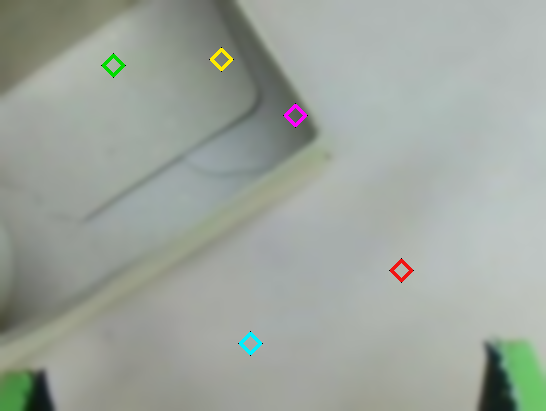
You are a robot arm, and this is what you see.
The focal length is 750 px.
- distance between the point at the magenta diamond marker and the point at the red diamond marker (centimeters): 6.1
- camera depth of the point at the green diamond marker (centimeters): 25.2
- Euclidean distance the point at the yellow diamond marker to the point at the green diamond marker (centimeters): 3.8
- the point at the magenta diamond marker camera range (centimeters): 24.3
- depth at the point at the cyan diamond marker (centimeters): 24.5
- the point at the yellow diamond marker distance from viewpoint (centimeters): 24.7
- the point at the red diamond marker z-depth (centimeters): 23.9
